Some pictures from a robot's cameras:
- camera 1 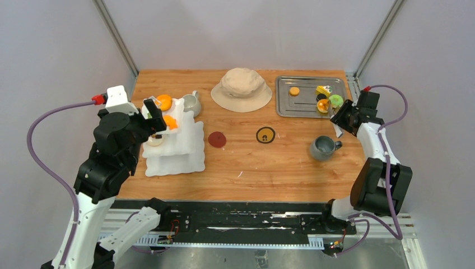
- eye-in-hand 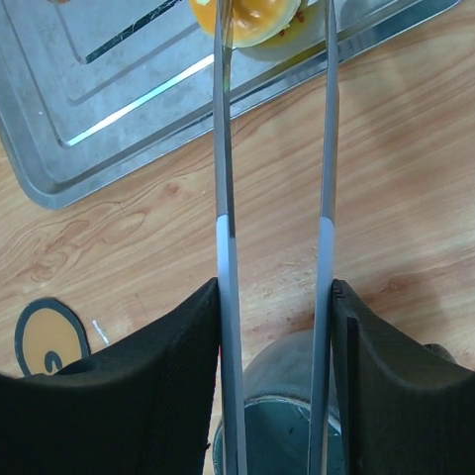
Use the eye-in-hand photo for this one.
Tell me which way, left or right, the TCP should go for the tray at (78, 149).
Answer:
left
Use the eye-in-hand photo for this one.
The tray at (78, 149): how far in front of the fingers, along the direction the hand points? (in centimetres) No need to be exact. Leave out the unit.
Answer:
17
